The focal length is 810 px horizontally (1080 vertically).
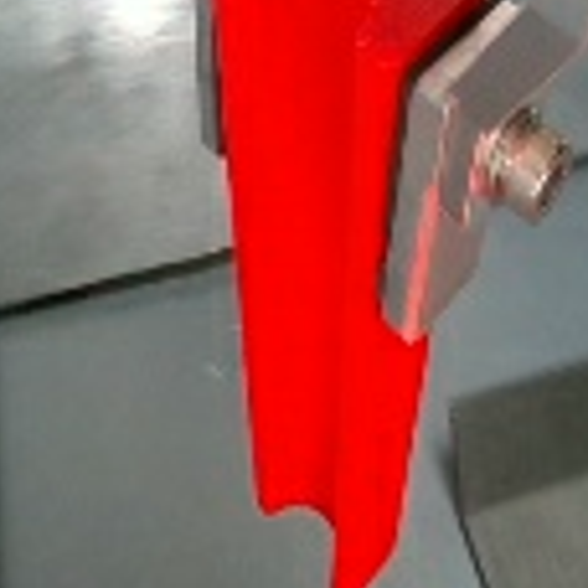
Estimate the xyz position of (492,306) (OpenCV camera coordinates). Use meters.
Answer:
(0.106, 0.006, 0.433)

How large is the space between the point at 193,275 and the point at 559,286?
0.20m

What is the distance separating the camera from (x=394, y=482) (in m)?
0.21

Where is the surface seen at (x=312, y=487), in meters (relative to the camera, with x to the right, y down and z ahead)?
(0.006, 0.045, 0.246)

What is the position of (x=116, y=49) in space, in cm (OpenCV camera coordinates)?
(-9.2, -9.5, 42.2)

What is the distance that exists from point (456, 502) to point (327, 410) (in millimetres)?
169

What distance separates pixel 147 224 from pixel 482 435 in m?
0.19

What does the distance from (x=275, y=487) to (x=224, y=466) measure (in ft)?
0.46

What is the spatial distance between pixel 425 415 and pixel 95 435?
16.0 cm

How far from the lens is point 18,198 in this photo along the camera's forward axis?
0.41 meters

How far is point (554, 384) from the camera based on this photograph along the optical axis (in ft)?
1.20

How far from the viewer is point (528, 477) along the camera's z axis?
0.36m

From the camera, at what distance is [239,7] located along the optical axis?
143mm

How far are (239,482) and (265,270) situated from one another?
0.665ft

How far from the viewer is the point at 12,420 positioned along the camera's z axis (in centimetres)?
39.0

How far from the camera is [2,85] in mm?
411

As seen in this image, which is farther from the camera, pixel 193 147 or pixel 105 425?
pixel 193 147

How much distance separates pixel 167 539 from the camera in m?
0.36

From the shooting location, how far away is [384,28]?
12.1 cm
